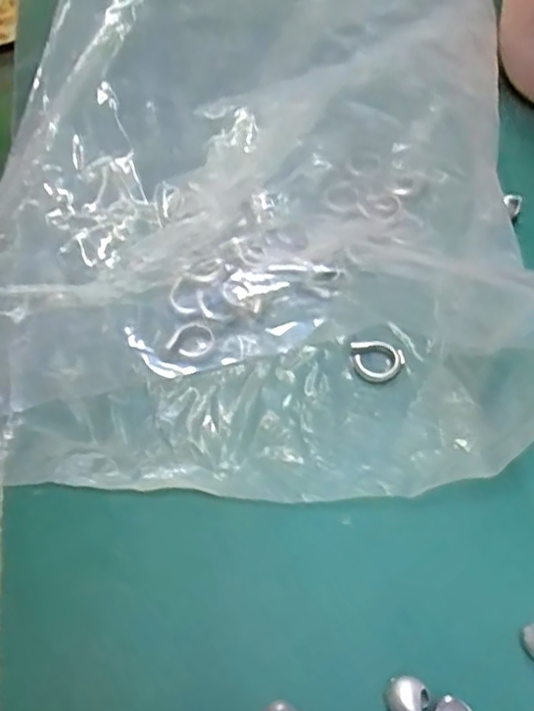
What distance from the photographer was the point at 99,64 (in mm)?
329

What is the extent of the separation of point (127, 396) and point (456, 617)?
18.3cm

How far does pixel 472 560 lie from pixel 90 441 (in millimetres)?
182

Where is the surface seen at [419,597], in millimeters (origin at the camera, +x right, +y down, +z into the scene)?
(64, 103, 271)

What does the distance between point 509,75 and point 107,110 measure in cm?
26.9

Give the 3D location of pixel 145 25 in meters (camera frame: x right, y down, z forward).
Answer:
(-0.058, -0.154, 0.340)

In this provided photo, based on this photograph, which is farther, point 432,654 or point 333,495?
point 333,495

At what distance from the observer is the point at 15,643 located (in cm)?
26.4

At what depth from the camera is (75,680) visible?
25.7 centimetres

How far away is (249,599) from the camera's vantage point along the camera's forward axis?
269 mm

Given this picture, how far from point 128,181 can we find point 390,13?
0.824 feet

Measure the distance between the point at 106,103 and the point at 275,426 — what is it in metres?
0.16

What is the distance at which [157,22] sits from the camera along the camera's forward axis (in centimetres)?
34.5

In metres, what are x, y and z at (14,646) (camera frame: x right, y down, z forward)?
(-0.106, 0.122, 0.263)

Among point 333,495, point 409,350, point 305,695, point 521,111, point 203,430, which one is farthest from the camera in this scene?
point 521,111

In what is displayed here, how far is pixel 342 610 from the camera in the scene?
265mm

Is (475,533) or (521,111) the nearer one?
(475,533)

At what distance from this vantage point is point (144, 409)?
323mm

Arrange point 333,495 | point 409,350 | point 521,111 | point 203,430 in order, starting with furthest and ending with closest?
point 521,111
point 409,350
point 203,430
point 333,495

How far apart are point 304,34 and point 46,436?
0.28 m

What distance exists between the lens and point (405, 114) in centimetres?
31.7

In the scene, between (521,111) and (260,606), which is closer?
(260,606)

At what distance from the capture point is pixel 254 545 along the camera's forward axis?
0.28m
